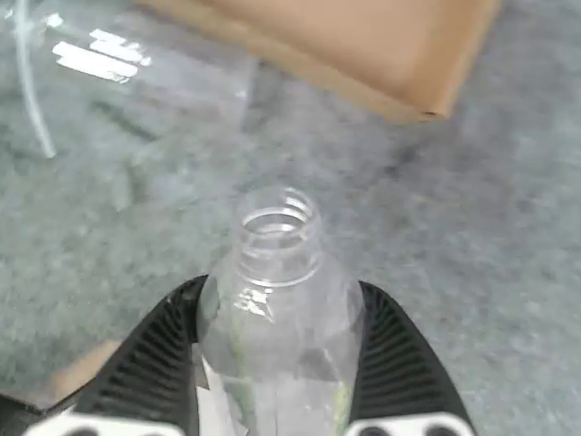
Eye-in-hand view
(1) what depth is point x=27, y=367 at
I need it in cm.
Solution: Maybe 24.4 centimeters.
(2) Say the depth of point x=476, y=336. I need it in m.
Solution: It's about 0.269 meters away.
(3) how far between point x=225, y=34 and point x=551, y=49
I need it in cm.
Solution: ~18.9 centimeters
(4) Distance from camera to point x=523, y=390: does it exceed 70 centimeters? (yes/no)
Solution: no
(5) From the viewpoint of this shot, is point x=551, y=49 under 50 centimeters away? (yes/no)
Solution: yes
